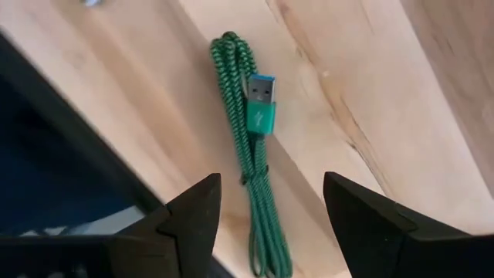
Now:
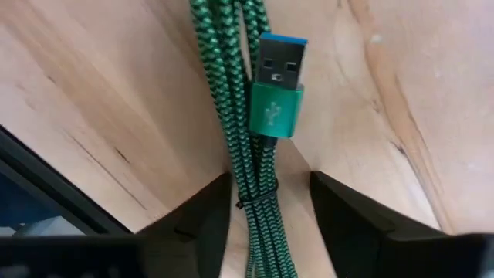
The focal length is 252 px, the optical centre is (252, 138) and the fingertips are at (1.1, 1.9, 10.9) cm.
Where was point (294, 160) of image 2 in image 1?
[282, 154]
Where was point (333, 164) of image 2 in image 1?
[306, 157]
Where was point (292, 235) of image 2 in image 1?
[283, 211]
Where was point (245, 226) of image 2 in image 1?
[248, 201]
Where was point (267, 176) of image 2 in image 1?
[260, 160]
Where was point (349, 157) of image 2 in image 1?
[316, 151]
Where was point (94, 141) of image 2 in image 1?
[153, 145]
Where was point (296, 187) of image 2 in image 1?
[284, 174]
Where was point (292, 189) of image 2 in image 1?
[281, 175]
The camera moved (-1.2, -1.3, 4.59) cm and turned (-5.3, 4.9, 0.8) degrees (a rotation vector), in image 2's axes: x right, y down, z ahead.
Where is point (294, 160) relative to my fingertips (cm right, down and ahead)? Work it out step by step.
Same point in image 1: (282, 154)
Lens distortion: small
With the camera's turn undone = (282, 154) rotated by (5.3, -4.9, -0.8) degrees = (260, 130)
Shift in x = 260 - 294 = -34 px
Pixels from centre = 260 - 252 = 8 px
Depth = (focal length * move right - pixels from centre * move ahead) / shift = (252 * (-1.2) - 8 * 4.59) / (-34) = (-302.4 - 36.72) / (-34) = -339.12 / (-34) = 10.0 cm
Right of the camera = (x - centre x) * depth / focal length = (294 - 252) * 10.0 / 252 = 1.7 cm
Down from the camera = (y - centre y) * depth / focal length = (160 - 138) * 10.0 / 252 = 0.9 cm
From the fingertips = (right, down, depth) - fingertips = (1.7, 0.9, 10.0) - (1.1, 1.9, 10.9) = (0.6, -1.0, -0.9) cm
Between the fingers? maybe
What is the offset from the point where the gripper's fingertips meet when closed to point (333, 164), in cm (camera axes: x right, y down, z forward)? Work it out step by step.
Same point in image 1: (306, 157)
Lens distortion: small
With the camera's turn undone = (306, 157) rotated by (5.3, -4.9, -0.8) degrees = (284, 133)
Shift in x = 284 - 333 = -49 px
Pixels from centre = 284 - 252 = 32 px
Depth = (focal length * move right - pixels from centre * move ahead) / shift = (252 * (-1.2) - 32 * 4.59) / (-49) = (-302.4 - 146.88) / (-49) = -449.28 / (-49) = 9.2 cm
Right of the camera = (x - centre x) * depth / focal length = (333 - 252) * 9.2 / 252 = 3.0 cm
Down from the camera = (y - centre y) * depth / focal length = (164 - 138) * 9.2 / 252 = 0.9 cm
From the fingertips = (right, down, depth) - fingertips = (3.0, 0.9, 9.2) - (1.1, 1.9, 10.9) = (1.9, -1.0, -1.7) cm
Between the fingers? maybe
